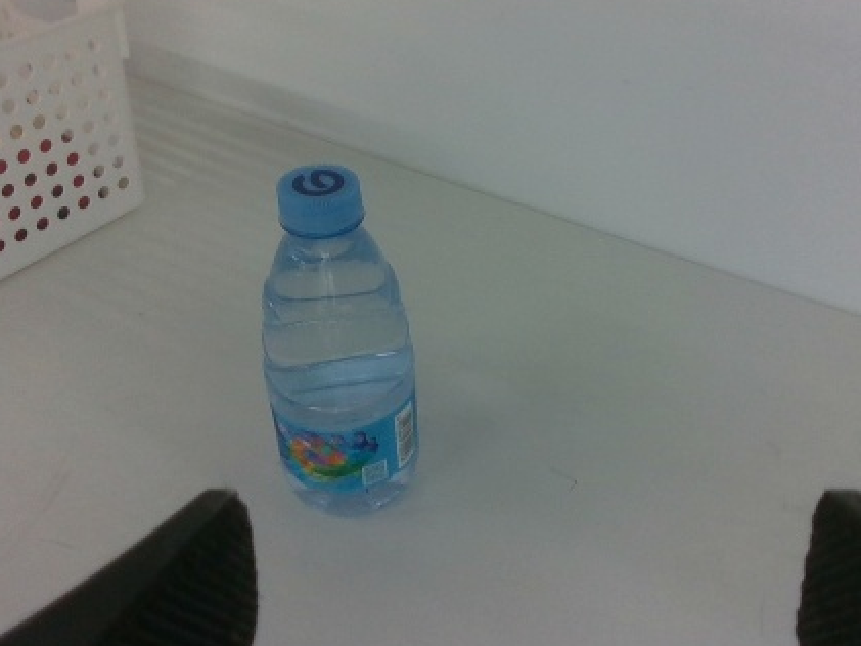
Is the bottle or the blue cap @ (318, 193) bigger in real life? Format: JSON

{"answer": "bottle"}

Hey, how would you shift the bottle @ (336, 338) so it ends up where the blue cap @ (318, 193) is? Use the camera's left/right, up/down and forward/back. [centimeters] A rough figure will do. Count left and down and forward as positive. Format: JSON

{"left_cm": 0, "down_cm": -5, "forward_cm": -2}

